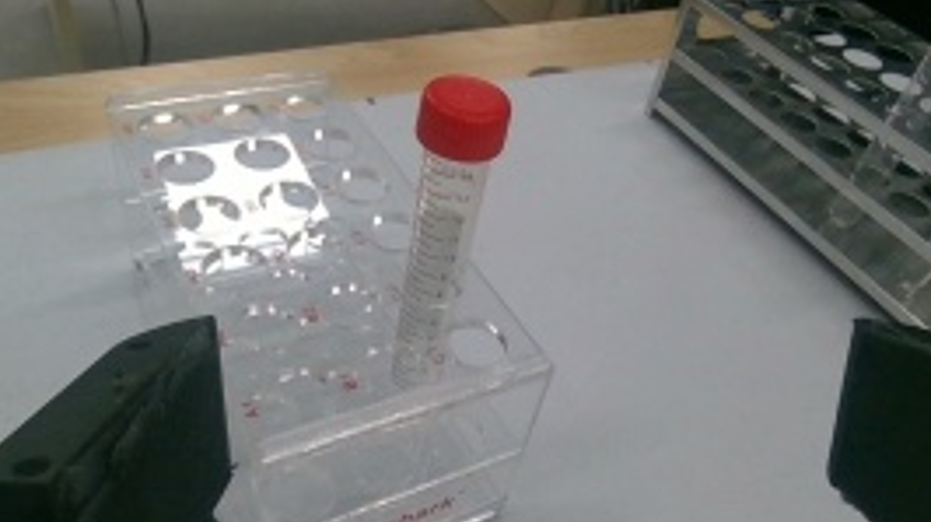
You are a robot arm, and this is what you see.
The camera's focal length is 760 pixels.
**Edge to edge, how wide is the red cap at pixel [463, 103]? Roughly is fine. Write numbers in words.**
two centimetres

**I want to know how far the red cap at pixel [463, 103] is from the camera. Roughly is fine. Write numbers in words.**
seventeen centimetres

